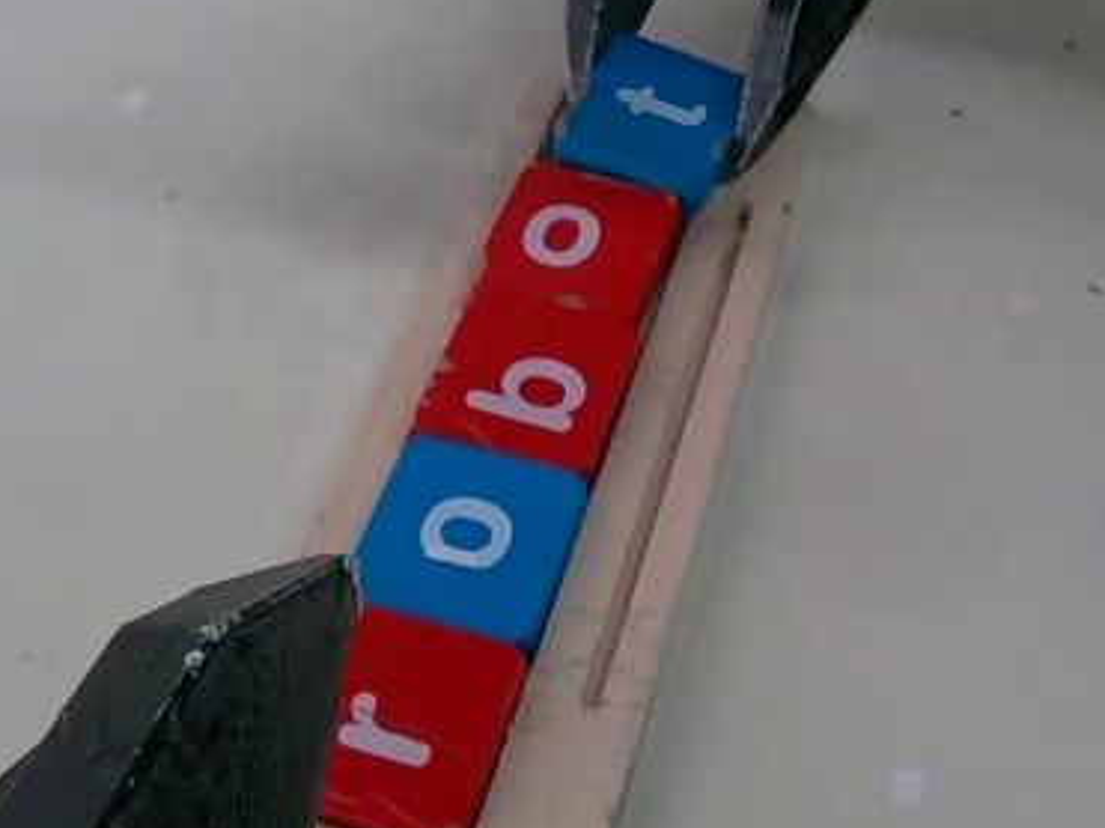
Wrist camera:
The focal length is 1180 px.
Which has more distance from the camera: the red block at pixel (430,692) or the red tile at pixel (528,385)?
The red tile.
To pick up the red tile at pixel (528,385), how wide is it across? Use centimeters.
About 3.1 cm.
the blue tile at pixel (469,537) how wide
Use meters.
About 0.031 m.
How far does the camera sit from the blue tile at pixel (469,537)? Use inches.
About 7.2 in.
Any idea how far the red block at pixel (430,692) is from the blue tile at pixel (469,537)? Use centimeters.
About 2.6 cm.
